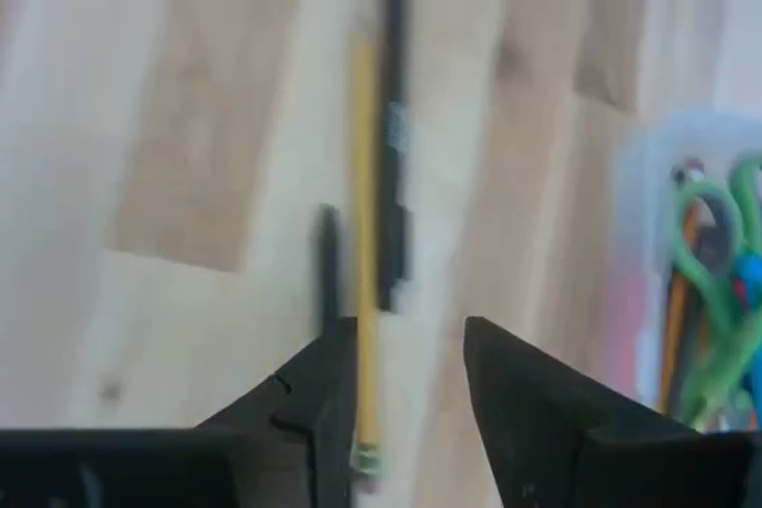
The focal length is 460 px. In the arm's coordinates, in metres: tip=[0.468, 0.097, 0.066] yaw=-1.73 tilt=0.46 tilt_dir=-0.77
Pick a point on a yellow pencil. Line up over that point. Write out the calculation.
Yellow pencil: pixel (366, 268)
Where the gripper would land: (343, 308)
Error right in the image: about 0.009 m
Error up in the image: about 0.016 m
Image right, in the arm's axes = (cos(yaw), sin(yaw)) = (cos(-1.73), sin(-1.73)) = (-0.159, -0.987)
Image up, in the arm's axes = (-sin(yaw), cos(yaw)) = (0.987, -0.159)
Move = error right * image right + error up * image up = 0.009 * (-0.159, -0.987) + 0.016 * (0.987, -0.159) = (0.014, -0.011) m
Target = tip + move = (0.468, 0.097) + (0.014, -0.011) = (0.482, 0.086) m
Distance to move = sqrt(0.014^2 + (-0.011)^2) = 0.018 m
Lined up to begin with (within 0.02 m)? 0.018 < 0.02, so yes
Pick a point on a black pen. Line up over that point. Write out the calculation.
Black pen: pixel (395, 157)
Where the gripper would land: (343, 308)
Error right in the image: about 0.022 m
Error up in the image: about 0.061 m
Image right, in the arm's axes = (cos(yaw), sin(yaw)) = (cos(-1.73), sin(-1.73)) = (-0.159, -0.987)
Image up, in the arm's axes = (-sin(yaw), cos(yaw)) = (0.987, -0.159)
Move = error right * image right + error up * image up = 0.022 * (-0.159, -0.987) + 0.061 * (0.987, -0.159) = (0.057, -0.031) m
Target = tip + move = (0.468, 0.097) + (0.057, -0.031) = (0.525, 0.066) m
Distance to move = sqrt(0.057^2 + (-0.031)^2) = 0.065 m
Lined up to begin with (within 0.02 m)? 0.065 >= 0.02, so no
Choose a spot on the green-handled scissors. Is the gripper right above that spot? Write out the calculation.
Green-handled scissors: pixel (728, 240)
Where the gripper would land: (343, 308)
Error right in the image: about 0.179 m
Error up in the image: about 0.029 m
Image right, in the arm's axes = (cos(yaw), sin(yaw)) = (cos(-1.73), sin(-1.73)) = (-0.159, -0.987)
Image up, in the arm's axes = (-sin(yaw), cos(yaw)) = (0.987, -0.159)
Move = error right * image right + error up * image up = 0.179 * (-0.159, -0.987) + 0.029 * (0.987, -0.159) = (0.000, -0.181) m
Target = tip + move = (0.468, 0.097) + (0.000, -0.181) = (0.468, -0.084) m
Distance to move = sqrt(0.000^2 + (-0.181)^2) = 0.181 m
Lined up (within 0.02 m)? 0.181 >= 0.02, so no
